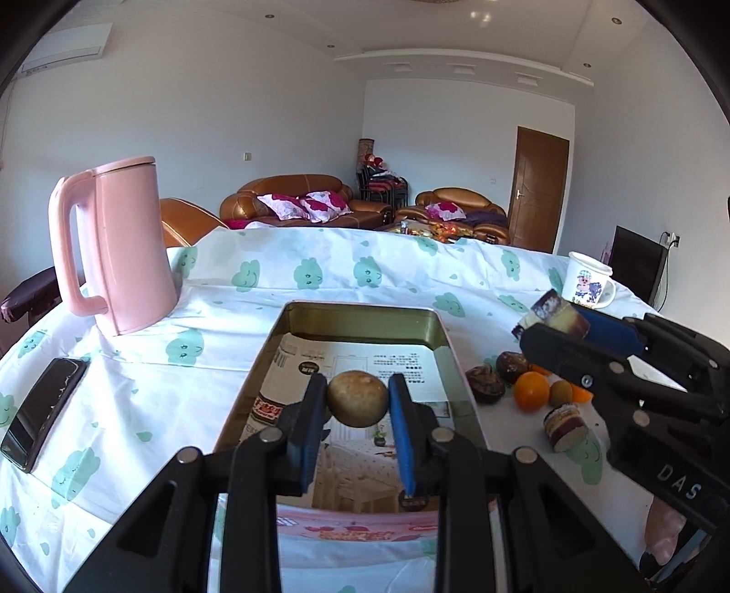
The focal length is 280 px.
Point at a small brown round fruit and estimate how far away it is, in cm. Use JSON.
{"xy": [356, 394], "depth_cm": 10.5}
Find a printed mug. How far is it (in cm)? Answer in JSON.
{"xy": [589, 281], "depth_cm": 35.9}
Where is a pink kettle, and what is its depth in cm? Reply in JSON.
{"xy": [125, 301], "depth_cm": 25.5}
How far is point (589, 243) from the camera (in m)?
2.49
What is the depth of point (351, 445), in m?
0.18
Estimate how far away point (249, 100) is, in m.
2.12
